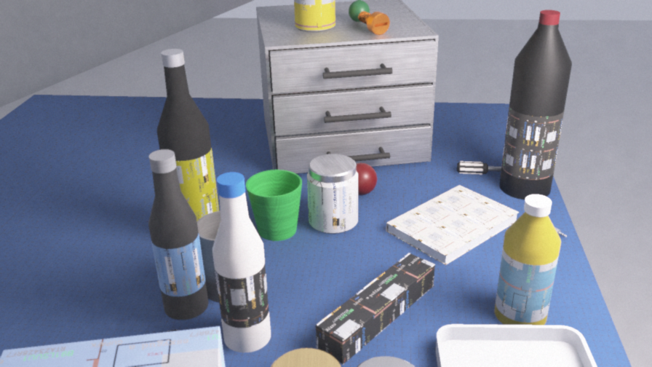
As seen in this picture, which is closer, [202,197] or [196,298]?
[196,298]

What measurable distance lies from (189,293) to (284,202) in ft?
0.69

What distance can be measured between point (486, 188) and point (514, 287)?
1.208ft

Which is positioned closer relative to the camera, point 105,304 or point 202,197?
point 105,304

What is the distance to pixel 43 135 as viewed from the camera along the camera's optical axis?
1397 mm

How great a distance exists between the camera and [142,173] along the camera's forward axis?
1.23m

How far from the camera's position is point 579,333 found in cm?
78.6

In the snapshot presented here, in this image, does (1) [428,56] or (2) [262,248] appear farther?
(1) [428,56]

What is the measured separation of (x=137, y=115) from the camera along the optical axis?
1.48m

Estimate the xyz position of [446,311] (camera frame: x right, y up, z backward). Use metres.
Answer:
(0.161, -0.171, -0.866)

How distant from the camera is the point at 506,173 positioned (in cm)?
111.6

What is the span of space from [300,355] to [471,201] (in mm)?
459

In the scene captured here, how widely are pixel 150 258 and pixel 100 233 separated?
0.12m

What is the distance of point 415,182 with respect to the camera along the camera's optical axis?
1.18 m

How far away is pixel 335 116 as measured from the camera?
112.5cm

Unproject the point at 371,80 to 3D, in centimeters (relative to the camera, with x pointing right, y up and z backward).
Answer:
(8.0, 18.1, -113.6)

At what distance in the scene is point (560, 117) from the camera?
1050 millimetres

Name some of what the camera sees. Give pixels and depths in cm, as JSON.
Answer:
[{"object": "bottle", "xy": [175, 242], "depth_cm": 80.3}, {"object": "ball", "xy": [357, 9], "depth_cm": 118.7}]
